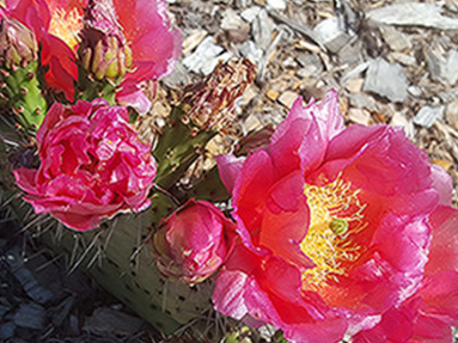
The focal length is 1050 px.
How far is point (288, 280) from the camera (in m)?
0.349
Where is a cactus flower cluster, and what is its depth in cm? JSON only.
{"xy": [346, 239], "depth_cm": 38.0}
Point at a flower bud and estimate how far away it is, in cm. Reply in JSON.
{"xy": [103, 40], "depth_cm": 37.1}
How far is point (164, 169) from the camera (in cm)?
40.7
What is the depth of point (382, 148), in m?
0.363
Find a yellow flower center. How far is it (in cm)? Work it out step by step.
Location: (331, 231)
Opposite edges: (322, 286), (340, 178)
Size in the image = √((340 - 322)² + (286 - 178)²) = 109 px
Actual size ≈ 3.9 cm
Depth = focal length · actual size / size in the image = 1050 · 3.9 / 109 = 37.6 cm
